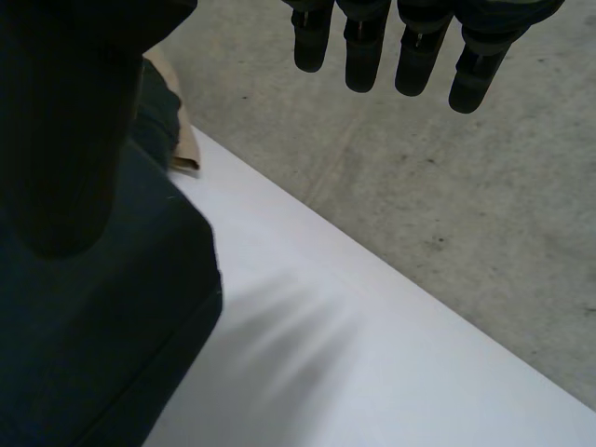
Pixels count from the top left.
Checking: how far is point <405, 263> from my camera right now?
57.0 centimeters

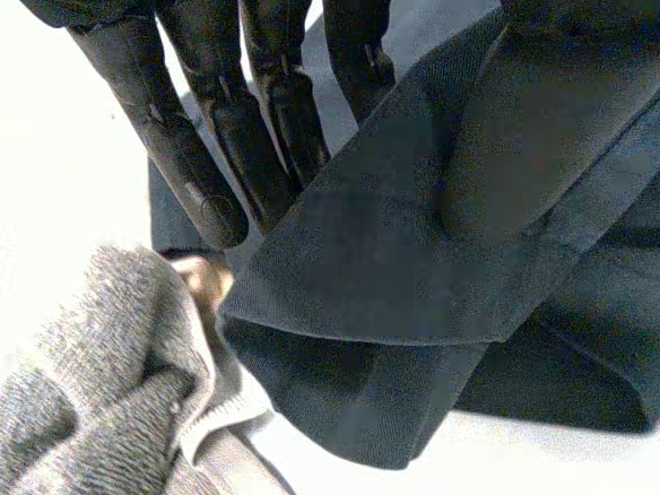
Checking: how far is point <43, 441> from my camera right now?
19.9 centimeters

